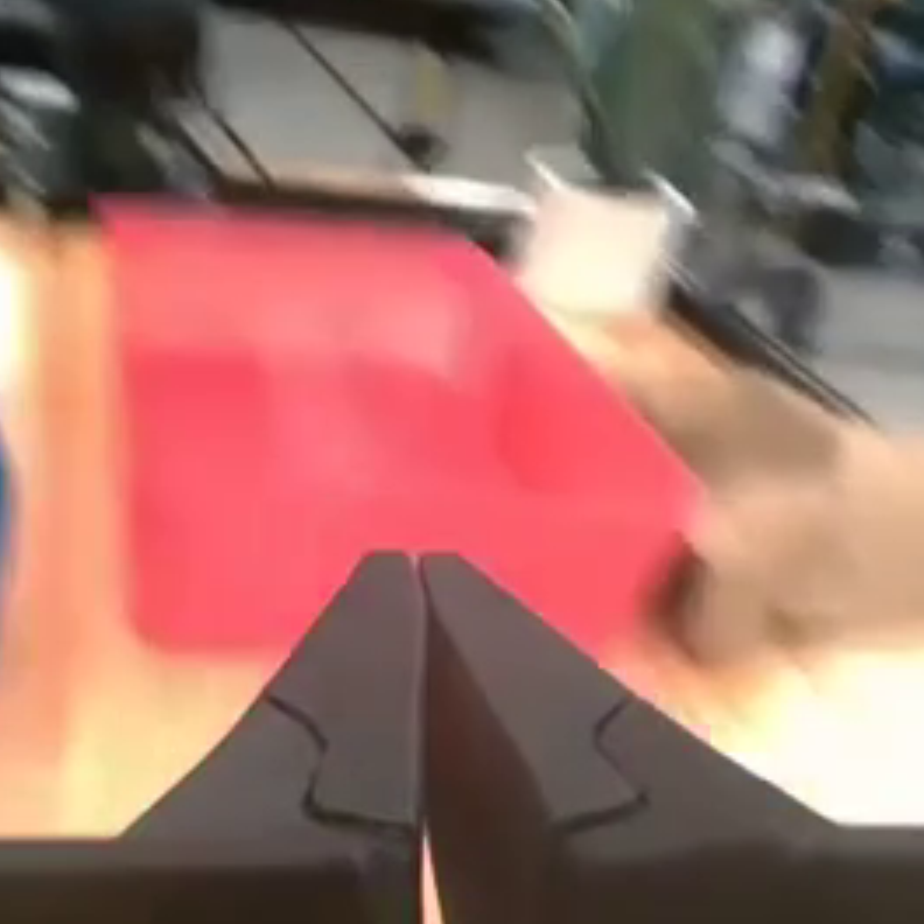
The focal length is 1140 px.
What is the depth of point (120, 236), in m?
0.542
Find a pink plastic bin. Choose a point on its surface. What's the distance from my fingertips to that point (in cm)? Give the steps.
Where the fingertips would meet: at (419, 600), depth: about 10.9 cm
Pink plastic bin: at (369, 414), depth: about 53.9 cm
Ahead = object depth - fingertip depth = 53.9 - 10.9 = 43.0 cm
Right of the fingertips: about 1.8 cm
Down from the fingertips: about -1.5 cm
Straight-line distance = sqrt(ahead^2 + right^2 + down^2) = sqrt(43.0^2 + 1.8^2 + (-1.5)^2) = 43.1 cm
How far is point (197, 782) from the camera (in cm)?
6.3
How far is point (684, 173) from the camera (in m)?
0.697
